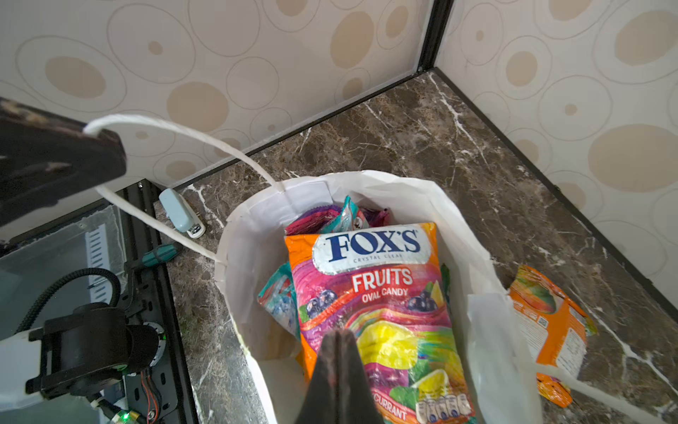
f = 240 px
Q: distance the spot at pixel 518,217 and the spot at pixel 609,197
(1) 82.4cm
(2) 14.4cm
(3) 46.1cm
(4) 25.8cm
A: 2
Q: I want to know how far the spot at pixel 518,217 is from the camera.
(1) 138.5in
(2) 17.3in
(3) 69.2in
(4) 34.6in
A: 2
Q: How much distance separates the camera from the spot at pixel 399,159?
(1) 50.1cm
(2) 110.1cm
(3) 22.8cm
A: 1
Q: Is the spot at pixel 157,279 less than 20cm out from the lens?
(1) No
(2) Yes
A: 1
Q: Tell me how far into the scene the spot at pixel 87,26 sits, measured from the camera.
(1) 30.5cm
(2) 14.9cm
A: 1
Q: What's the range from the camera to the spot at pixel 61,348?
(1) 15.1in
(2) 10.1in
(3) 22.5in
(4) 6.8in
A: 2
